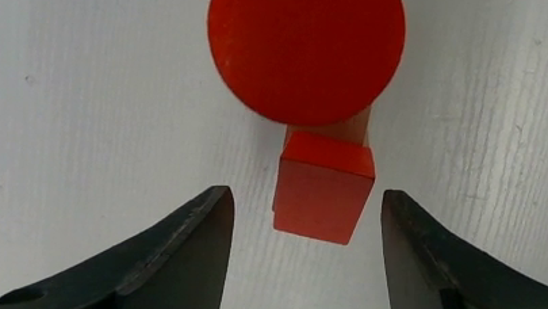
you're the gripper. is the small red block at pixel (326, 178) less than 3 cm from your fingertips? Yes
